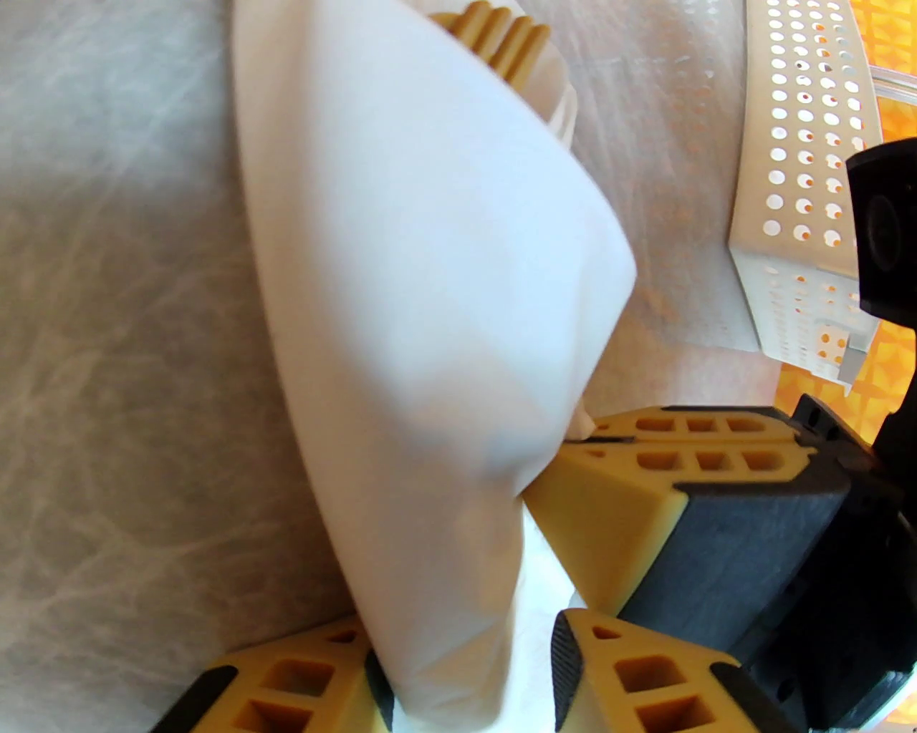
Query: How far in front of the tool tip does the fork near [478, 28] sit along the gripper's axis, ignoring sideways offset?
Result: The fork near [478, 28]: 0.5 inches.
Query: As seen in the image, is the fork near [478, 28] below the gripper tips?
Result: No.
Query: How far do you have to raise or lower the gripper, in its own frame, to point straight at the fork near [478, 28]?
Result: Go 4.1 inches up.
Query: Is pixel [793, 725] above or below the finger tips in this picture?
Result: Pixel [793, 725] appears below the finger tips in the picture.
